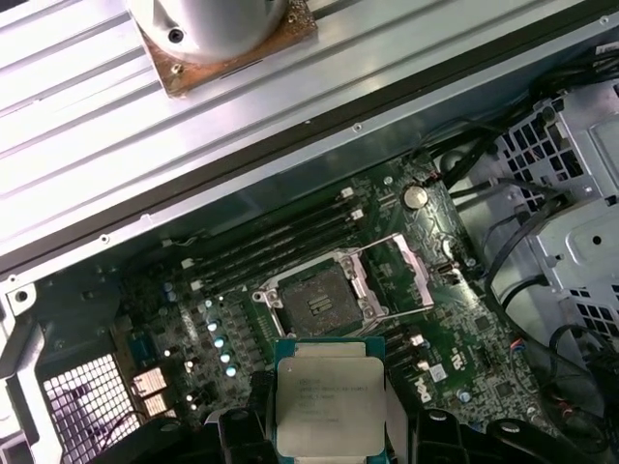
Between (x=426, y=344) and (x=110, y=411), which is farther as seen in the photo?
(x=426, y=344)

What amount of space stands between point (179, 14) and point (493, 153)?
299 mm

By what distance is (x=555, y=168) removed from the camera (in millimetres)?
289

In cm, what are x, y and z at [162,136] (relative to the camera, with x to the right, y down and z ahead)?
(-13.8, -9.4, 36.4)

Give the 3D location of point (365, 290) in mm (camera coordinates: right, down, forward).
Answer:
(49, 46, 325)

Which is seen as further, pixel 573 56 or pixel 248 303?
pixel 248 303

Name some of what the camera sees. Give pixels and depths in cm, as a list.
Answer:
- dim board (456, 318): 33.0 cm

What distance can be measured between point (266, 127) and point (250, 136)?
0.059ft

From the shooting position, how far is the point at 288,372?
0.492 feet

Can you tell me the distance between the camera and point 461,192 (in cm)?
35.1

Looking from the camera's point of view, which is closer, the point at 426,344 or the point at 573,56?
the point at 573,56

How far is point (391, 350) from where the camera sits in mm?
325

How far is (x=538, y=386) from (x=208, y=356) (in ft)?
0.932

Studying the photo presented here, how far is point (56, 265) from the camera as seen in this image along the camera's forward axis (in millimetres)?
190

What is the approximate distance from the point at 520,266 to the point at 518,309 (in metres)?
0.039

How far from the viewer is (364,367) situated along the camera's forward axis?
15.1cm

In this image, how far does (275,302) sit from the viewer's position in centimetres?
33.0

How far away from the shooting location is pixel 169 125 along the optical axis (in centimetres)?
36.4
